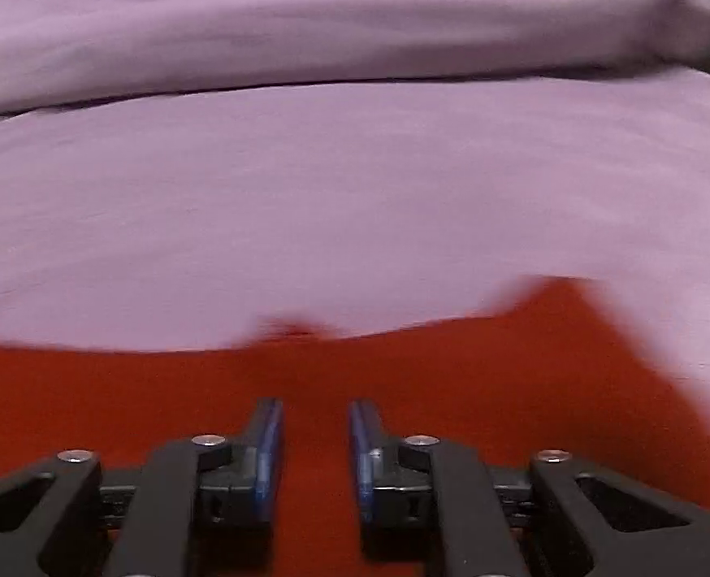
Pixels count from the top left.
The spot at 475,488 or the spot at 28,196: which one is nearer the camera?
Answer:
the spot at 475,488
How far does the camera sit from the spot at 160,383? I need it in millimeters.
Answer:
roughly 174 millimetres
What depth would a depth sensor at the camera report for the spot at 21,140? I need it in millimeters.
Answer:
roughly 409 millimetres
closer one? the spot at 404,197 / the spot at 569,548
Answer:
the spot at 569,548
dist the spot at 106,504 to the spot at 28,196? I need it in millimeters.
Answer:
roughly 302 millimetres
